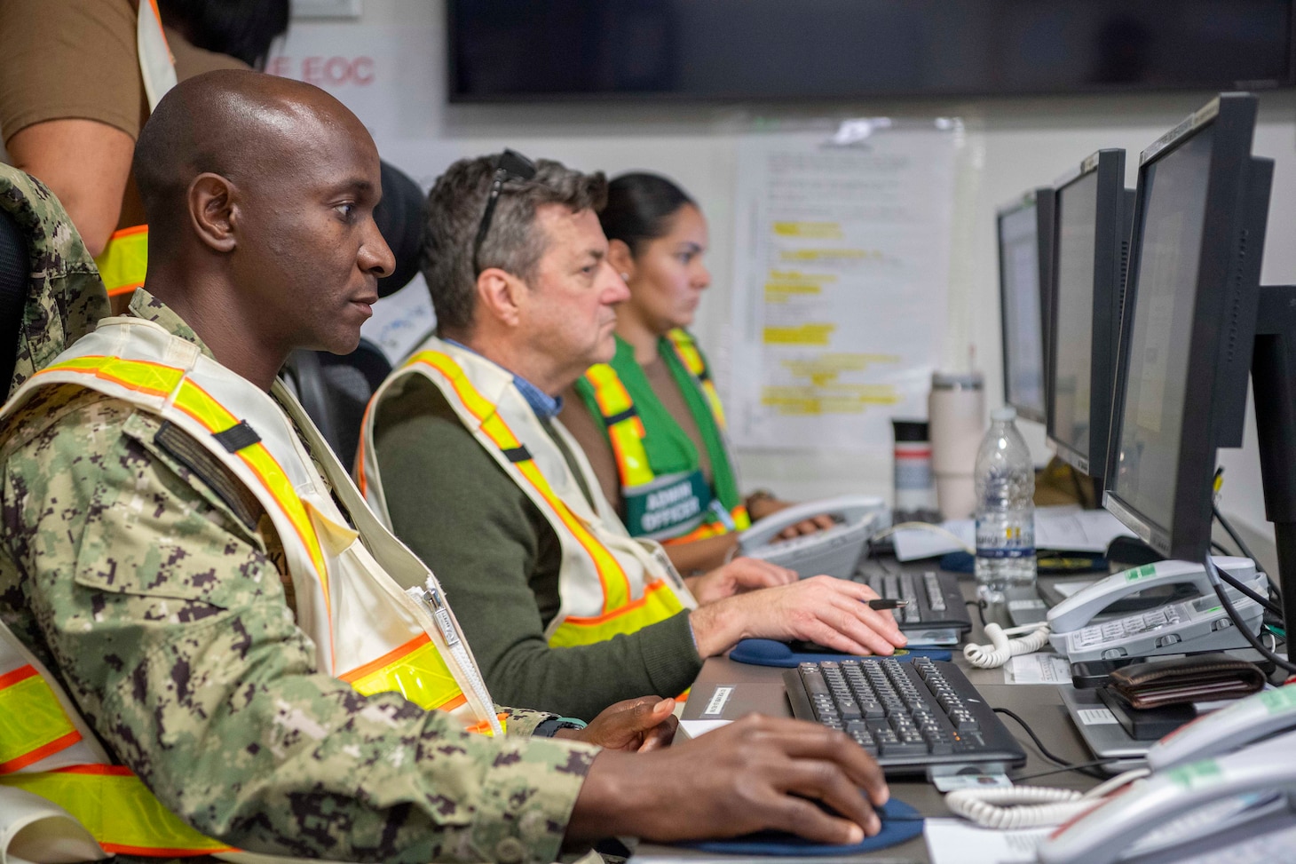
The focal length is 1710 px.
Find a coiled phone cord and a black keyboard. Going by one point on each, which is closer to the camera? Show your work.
Coiled phone cord: at (1031, 802), depth ≈ 110.4 cm
Black keyboard: at (904, 711), depth ≈ 123.0 cm
Compare the depths: 110.4 < 123.0
Answer: coiled phone cord
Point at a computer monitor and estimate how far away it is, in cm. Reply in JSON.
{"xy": [1189, 323], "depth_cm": 119.2}
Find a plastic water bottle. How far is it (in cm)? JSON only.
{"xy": [1005, 509], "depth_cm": 189.8}
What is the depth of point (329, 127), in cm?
133.7
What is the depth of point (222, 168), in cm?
129.7
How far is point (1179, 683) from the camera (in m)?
1.211
